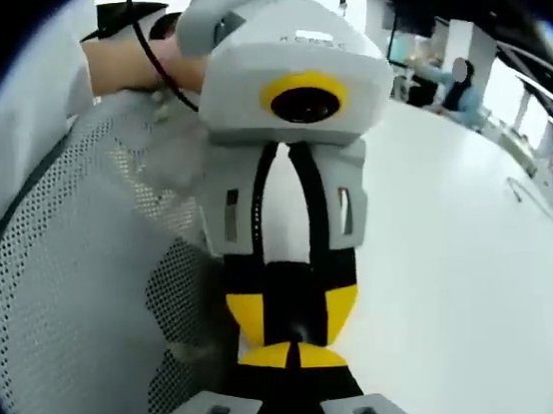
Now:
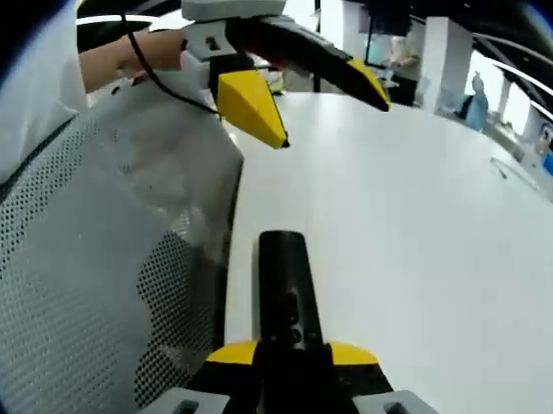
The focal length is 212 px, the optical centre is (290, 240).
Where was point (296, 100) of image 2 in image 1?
hidden
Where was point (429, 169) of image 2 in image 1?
[443, 185]
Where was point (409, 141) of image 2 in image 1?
[425, 150]
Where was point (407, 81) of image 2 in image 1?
[428, 82]
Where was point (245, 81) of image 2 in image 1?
moved
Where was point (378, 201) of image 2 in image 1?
[389, 218]
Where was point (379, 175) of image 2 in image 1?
[392, 188]
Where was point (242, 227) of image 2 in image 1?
hidden
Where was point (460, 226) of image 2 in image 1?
[465, 252]
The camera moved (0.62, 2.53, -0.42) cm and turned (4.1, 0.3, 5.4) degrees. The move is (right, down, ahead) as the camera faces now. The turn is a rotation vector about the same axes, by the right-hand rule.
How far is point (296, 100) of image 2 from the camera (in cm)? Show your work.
Match in image 1: hidden, so can't triangulate
Depth: about 51.8 cm
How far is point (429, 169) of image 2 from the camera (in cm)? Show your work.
Match in image 1: (443, 185)
Lens distortion: too large to triangulate
Depth: about 27.7 cm
